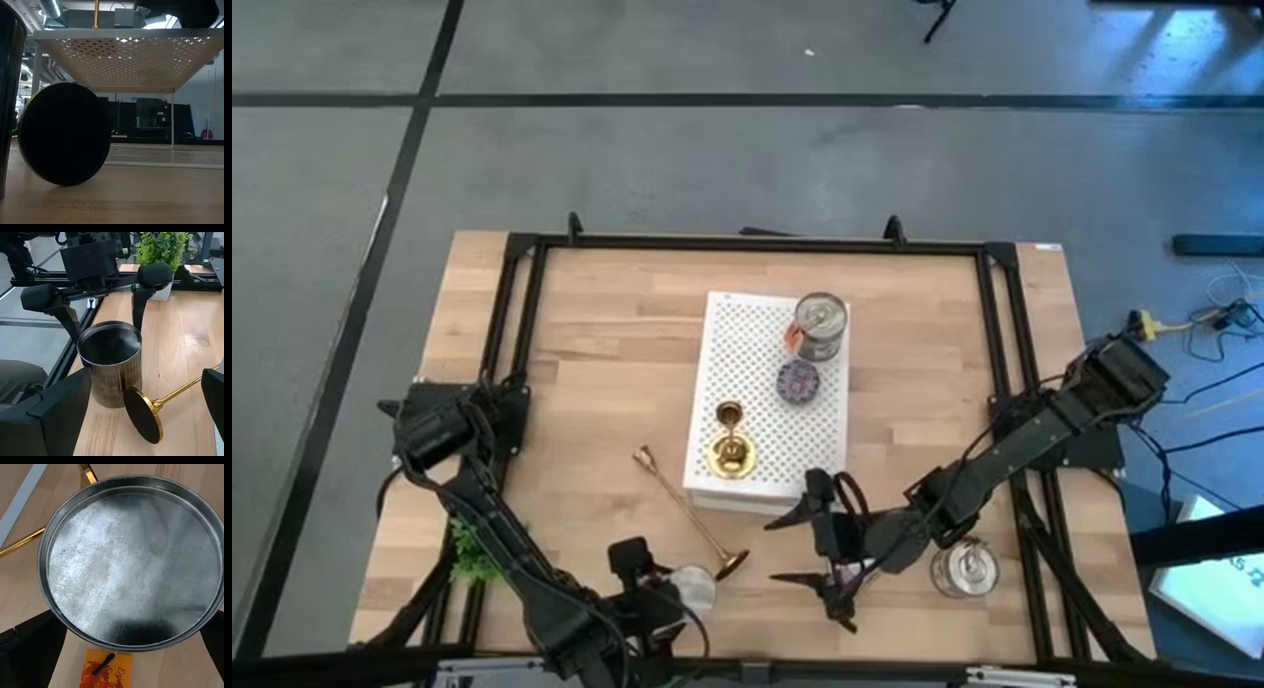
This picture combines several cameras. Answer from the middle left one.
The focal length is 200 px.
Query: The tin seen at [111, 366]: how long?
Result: Approx. 109mm.
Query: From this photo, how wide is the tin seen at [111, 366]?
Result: Approx. 63mm.
